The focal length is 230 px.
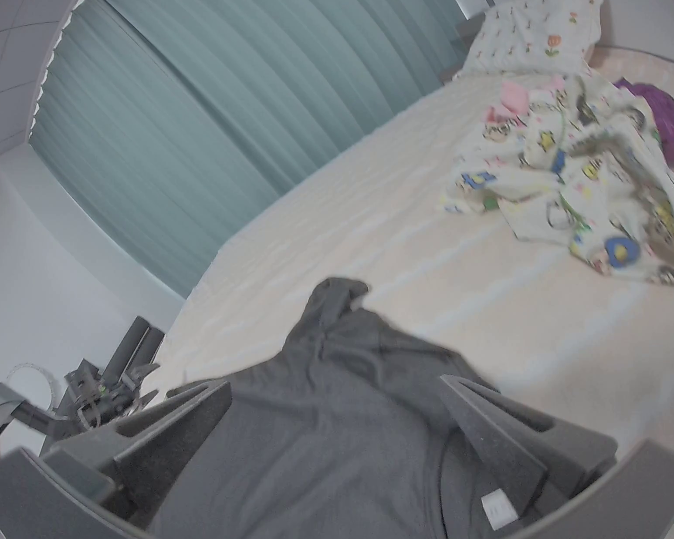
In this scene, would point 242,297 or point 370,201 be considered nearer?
point 370,201

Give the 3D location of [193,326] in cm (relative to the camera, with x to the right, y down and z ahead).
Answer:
(-47.3, 18.9, 65.3)

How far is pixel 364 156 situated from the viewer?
29.05 inches

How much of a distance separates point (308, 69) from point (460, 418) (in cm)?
153.7

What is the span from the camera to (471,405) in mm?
65

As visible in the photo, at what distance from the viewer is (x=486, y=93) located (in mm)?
495

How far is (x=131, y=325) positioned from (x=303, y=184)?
6.860 feet

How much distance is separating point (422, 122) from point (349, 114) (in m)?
0.749

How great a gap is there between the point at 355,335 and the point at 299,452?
133 millimetres

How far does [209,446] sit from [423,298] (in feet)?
1.183

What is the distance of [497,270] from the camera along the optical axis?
196 mm

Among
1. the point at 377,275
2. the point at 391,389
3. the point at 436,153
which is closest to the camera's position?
the point at 391,389

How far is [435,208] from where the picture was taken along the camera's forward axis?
31.4cm

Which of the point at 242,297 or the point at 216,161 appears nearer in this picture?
the point at 242,297

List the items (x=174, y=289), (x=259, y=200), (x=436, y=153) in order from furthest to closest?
(x=174, y=289)
(x=259, y=200)
(x=436, y=153)

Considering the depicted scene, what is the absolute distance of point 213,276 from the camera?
37.98 inches

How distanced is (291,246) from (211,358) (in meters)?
0.323

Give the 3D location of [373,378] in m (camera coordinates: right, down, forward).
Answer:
(0.034, 0.100, 0.194)

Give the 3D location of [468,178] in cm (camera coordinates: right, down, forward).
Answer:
(15.4, -10.6, 23.2)

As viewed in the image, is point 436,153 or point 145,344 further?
point 145,344

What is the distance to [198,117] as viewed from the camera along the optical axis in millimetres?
1147

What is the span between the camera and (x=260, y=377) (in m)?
0.289

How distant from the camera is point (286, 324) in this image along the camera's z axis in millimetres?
350
